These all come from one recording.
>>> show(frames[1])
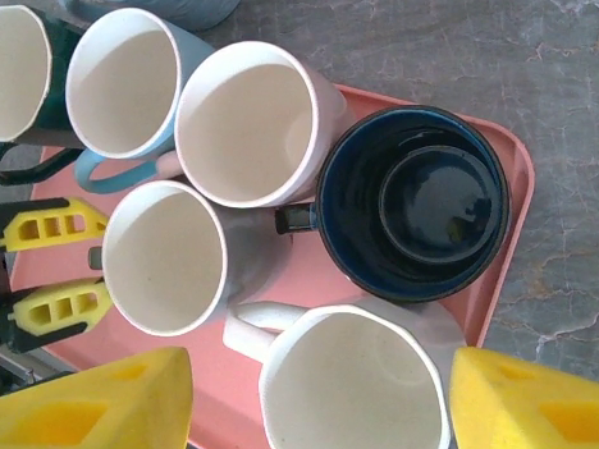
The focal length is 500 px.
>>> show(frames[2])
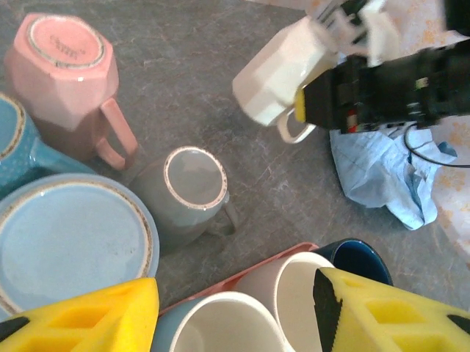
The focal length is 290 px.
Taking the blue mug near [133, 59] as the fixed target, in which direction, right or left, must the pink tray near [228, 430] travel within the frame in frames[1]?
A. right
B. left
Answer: B.
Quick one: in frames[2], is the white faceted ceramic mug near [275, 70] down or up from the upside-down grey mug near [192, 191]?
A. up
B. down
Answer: A.
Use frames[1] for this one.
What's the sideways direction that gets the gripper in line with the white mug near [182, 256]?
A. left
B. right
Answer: A.
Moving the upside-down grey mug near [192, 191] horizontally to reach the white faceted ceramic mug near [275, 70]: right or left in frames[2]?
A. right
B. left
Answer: A.
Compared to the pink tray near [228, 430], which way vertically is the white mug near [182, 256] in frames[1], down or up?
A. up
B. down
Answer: A.
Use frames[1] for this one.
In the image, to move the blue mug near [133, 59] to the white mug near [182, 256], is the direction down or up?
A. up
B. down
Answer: B.
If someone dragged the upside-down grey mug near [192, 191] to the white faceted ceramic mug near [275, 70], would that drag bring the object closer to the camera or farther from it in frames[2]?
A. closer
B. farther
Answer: B.
